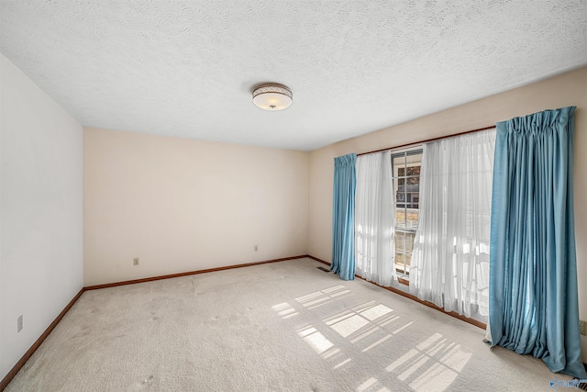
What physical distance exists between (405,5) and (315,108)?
5.10 ft

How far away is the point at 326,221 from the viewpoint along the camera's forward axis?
16.5 feet

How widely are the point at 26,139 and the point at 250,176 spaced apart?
124 inches

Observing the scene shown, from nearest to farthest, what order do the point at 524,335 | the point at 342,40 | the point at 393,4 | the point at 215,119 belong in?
the point at 393,4 < the point at 342,40 < the point at 524,335 < the point at 215,119

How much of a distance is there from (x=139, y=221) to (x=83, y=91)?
2.20m

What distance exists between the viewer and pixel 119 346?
2.25m

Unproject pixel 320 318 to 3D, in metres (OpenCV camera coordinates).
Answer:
(0.32, 1.45, 2.82)

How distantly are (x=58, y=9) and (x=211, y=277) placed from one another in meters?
3.75

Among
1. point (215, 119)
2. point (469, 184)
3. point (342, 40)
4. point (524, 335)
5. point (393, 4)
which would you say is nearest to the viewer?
point (393, 4)

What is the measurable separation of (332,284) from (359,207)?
4.46ft

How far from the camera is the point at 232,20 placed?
4.65 ft

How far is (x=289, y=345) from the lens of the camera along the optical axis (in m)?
2.29

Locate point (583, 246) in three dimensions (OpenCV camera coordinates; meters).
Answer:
(2.36, 0.41, 1.93)

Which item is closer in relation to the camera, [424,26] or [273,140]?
[424,26]

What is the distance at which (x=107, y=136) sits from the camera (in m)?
3.71

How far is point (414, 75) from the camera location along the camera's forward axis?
206 centimetres

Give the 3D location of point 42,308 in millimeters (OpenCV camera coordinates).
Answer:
(-2483, 1107, 2344)

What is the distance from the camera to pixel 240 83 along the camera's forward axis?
2.19 meters

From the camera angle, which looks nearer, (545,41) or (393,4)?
(393,4)

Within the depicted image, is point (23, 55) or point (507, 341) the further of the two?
point (507, 341)

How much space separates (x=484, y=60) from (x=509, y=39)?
0.24m

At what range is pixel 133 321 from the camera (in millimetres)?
2689

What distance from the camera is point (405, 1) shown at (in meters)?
1.28
